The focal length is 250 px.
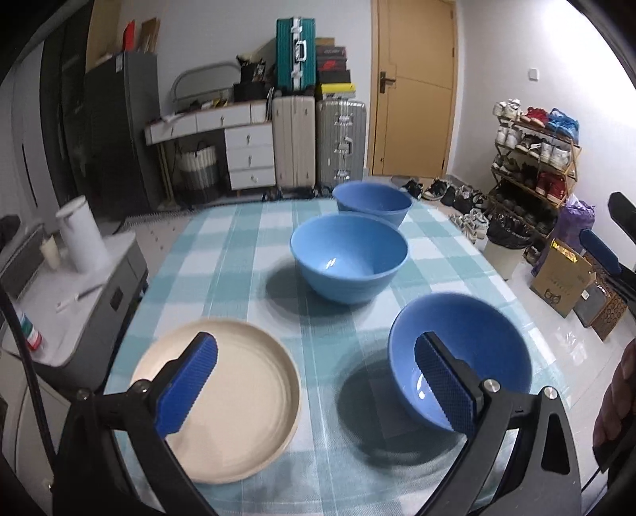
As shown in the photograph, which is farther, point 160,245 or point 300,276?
point 160,245

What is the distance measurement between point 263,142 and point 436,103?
1.70 m

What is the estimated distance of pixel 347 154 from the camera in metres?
1.60

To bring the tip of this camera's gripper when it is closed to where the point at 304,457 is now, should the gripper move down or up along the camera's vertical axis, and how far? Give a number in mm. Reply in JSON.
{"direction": "down", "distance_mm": 155}

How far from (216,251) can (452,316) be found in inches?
16.82

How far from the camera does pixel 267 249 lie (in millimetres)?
467

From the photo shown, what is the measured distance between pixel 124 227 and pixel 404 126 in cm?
260.6

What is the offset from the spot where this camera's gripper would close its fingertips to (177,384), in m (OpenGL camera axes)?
(-0.048, -0.007, 0.063)

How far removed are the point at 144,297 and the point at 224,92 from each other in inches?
67.92

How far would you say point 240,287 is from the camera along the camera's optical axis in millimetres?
383

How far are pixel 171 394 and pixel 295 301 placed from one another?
29.7cm

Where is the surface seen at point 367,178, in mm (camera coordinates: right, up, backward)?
(483, 796, -2141)

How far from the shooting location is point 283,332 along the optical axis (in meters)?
0.31

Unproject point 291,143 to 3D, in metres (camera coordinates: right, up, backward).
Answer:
(-0.169, 0.826, -1.527)

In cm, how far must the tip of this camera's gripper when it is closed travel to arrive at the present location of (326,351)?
17.7

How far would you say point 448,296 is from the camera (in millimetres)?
246

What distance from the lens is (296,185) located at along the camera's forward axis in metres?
1.73

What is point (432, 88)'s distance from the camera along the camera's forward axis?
5.484ft

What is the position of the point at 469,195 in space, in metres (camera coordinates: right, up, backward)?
(1.274, 0.568, -1.680)

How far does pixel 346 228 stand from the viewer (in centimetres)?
39.9

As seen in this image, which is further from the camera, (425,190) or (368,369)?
(425,190)

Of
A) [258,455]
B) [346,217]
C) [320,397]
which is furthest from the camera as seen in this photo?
[346,217]

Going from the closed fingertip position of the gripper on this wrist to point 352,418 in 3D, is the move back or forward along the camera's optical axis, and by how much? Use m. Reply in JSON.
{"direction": "forward", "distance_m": 0.089}

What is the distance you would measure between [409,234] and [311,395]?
1.330ft

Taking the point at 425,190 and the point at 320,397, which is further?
the point at 425,190

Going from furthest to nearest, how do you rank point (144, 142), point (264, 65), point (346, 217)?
point (144, 142) > point (264, 65) > point (346, 217)

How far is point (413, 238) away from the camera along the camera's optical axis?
1.649ft
